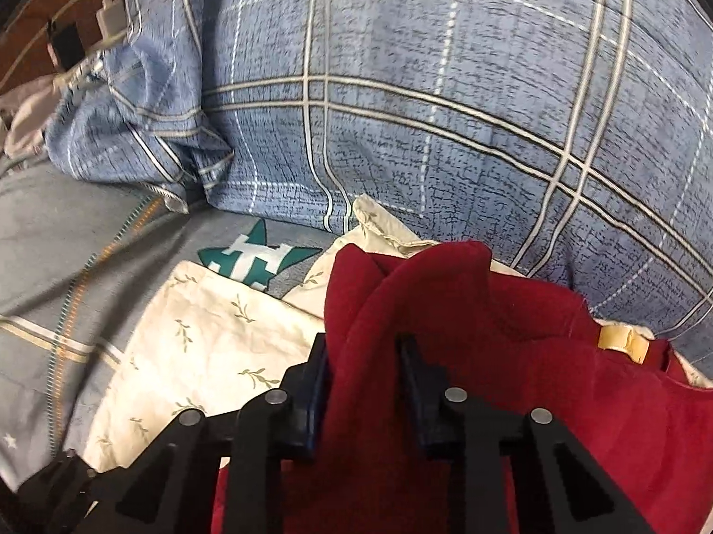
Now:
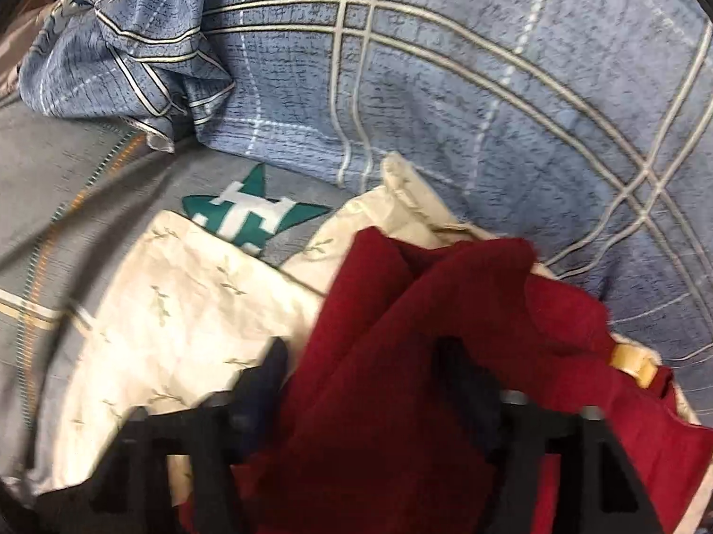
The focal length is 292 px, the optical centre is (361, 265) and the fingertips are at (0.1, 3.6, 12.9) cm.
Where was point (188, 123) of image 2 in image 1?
[198, 188]
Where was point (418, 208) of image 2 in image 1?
[385, 234]
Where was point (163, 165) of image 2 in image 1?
[179, 225]
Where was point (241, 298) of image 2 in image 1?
[252, 325]
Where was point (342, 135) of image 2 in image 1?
[323, 187]
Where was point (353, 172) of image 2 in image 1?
[337, 217]
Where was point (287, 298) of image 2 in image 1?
[289, 322]
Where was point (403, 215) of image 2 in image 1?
[379, 243]
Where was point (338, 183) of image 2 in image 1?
[325, 227]
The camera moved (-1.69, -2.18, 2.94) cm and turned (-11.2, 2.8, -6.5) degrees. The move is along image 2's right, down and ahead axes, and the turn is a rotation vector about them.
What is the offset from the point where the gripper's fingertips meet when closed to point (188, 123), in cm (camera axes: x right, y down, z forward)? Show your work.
In image 1: (198, 188)
Lens distortion: too large to triangulate
Depth by eye ≈ 16.7 cm
Right of the camera ≈ -12.7 cm
Down from the camera ≈ -10.5 cm
From the fingertips = (right, down, depth) - fingertips = (-12.7, -10.5, 16.7) - (0.1, 3.6, 12.9) = (-12.8, -14.1, 3.8) cm
Is that point where the fingertips would close? no
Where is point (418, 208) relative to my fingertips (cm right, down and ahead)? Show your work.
In image 1: (385, 234)
Lens distortion: small
Corrected for the turn = (385, 234) rotated by (11.2, -2.8, 6.5) degrees = (378, 177)
Shift in x = 378 - 418 = -40 px
Pixels from centre = 378 - 361 = 17 px
Depth = (focal length * move right - pixels from centre * move ahead) / shift = (292 * (-1.69) - 17 * 2.94) / (-40) = (-493.48 - 49.98) / (-40) = -543.46 / (-40) = 13.6 cm
Right of the camera ≈ 2.7 cm
Down from the camera ≈ -2.8 cm
From the fingertips = (right, down, depth) - fingertips = (2.7, -2.8, 13.6) - (0.1, 3.6, 12.9) = (2.6, -6.4, 0.7) cm
Is that point where the fingertips would close? no
